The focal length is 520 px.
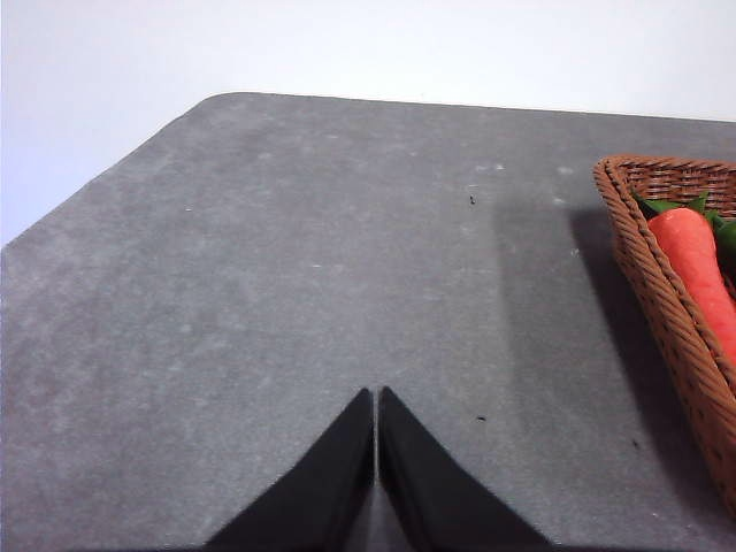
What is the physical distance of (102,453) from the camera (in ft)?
0.807

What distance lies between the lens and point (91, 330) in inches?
12.50

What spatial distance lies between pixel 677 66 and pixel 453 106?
0.924 ft

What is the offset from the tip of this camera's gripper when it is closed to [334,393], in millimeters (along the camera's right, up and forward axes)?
(-24, -34, 158)

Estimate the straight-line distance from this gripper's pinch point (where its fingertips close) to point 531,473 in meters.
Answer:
0.153

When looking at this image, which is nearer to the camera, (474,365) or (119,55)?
(474,365)

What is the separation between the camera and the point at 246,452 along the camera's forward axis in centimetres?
24.8

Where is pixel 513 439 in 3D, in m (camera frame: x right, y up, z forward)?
(0.068, -0.081, 0.259)

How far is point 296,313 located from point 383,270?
0.077m

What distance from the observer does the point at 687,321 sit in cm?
23.7

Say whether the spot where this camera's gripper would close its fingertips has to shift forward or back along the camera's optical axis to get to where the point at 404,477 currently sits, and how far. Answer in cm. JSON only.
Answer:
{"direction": "back", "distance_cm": 4.0}

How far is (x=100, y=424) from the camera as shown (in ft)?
0.851

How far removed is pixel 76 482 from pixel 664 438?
0.278 m

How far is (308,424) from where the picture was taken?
26.3cm

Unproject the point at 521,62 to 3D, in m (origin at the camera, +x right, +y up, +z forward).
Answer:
(0.187, 0.277, 0.678)

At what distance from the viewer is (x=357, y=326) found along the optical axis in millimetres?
327

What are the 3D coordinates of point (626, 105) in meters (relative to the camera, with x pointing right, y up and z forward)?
(0.329, 0.226, 0.693)

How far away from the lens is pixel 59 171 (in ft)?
2.656

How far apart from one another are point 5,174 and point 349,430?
919mm

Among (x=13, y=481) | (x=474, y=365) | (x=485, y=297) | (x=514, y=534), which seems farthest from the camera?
(x=485, y=297)

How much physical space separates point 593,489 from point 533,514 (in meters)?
0.033

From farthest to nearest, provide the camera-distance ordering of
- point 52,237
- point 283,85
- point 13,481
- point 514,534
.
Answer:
point 283,85 > point 52,237 > point 13,481 > point 514,534

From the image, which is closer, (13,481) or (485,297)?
(13,481)

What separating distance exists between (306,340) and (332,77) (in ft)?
1.664

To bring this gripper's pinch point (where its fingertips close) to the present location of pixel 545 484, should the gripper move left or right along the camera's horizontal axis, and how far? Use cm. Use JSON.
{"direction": "right", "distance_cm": 7.6}

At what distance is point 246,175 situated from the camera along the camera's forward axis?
0.512m

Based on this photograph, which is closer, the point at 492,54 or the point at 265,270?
the point at 265,270
